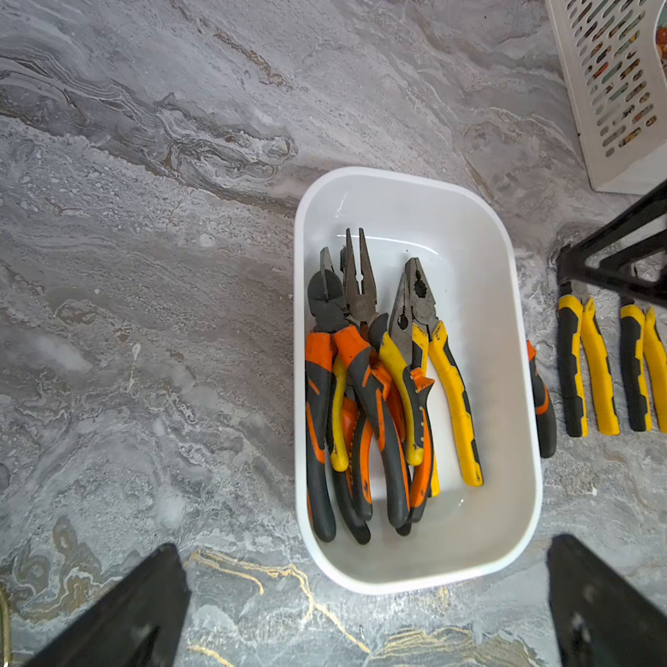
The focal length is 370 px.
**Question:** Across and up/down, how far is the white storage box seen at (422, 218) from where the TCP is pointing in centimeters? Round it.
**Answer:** right: 4 / up: 4

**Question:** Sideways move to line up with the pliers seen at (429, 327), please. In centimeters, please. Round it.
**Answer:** right: 5

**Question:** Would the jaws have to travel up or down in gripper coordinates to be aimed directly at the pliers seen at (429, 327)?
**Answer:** down

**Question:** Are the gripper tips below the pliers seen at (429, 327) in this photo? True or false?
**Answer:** true

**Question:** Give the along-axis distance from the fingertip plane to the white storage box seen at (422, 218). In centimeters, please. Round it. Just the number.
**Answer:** 24

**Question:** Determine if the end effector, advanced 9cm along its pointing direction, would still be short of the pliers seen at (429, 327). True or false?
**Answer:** true

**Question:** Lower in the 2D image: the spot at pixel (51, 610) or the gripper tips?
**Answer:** the spot at pixel (51, 610)

